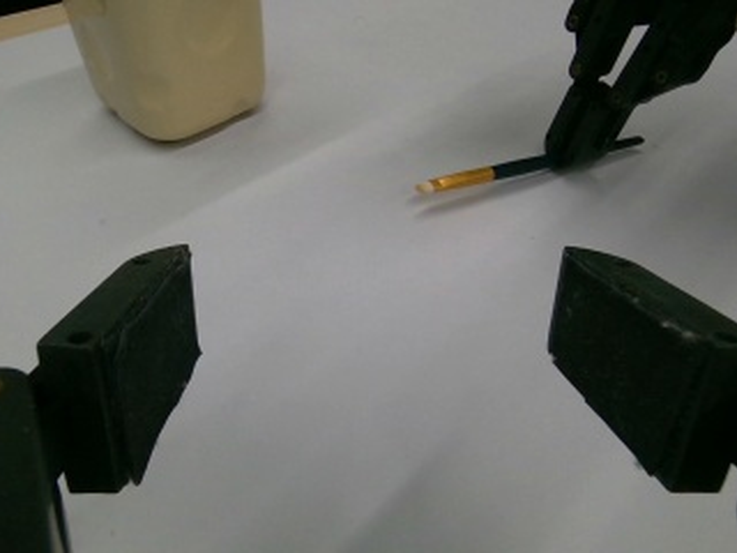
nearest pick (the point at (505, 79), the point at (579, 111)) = point at (579, 111)
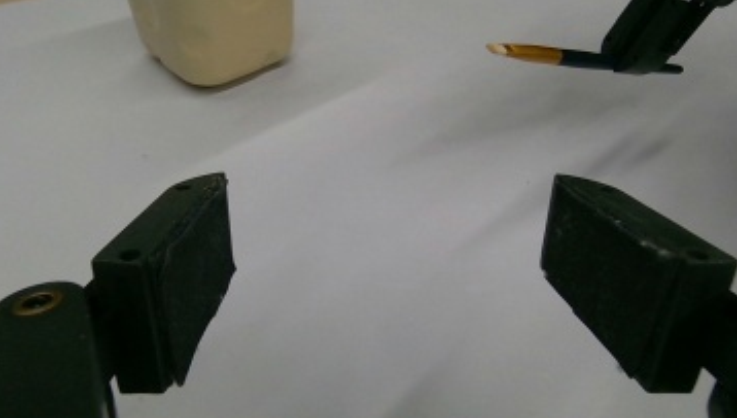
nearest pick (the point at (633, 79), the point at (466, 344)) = point at (466, 344)
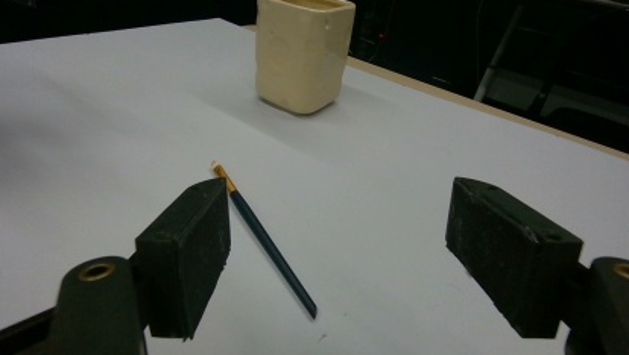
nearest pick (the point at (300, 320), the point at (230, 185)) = point at (300, 320)
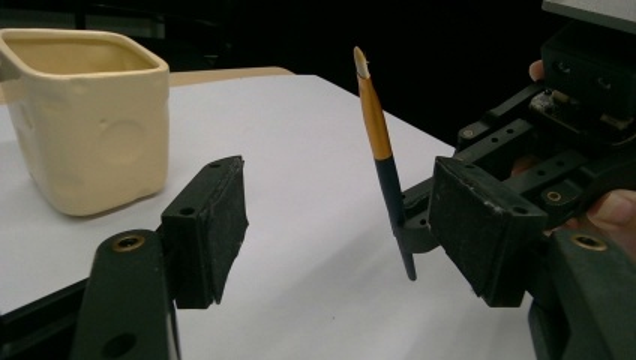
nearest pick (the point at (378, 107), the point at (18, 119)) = point at (378, 107)
